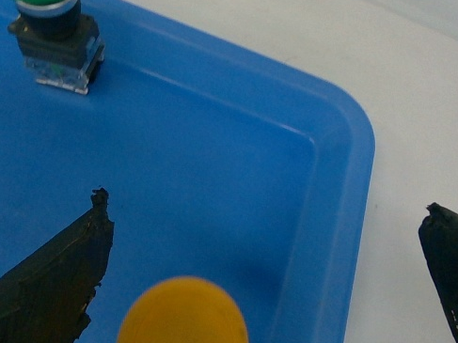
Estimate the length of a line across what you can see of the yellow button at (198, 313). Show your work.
Real size ≈ 3.3 cm
Edge pixels: (127, 313), (241, 313)
Apparent size = 241 - 127 = 114 px
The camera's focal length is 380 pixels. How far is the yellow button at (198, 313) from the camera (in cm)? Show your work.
Depth = focal length * real size / apparent size = 380 * 3.3 / 114 = 11.0 cm
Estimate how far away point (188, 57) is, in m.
0.226
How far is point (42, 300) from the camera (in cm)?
7.1
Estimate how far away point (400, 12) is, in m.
0.328
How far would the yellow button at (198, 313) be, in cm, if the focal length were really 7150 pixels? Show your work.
Depth = focal length * real size / apparent size = 7150 * 3.3 / 114 = 207.0 cm
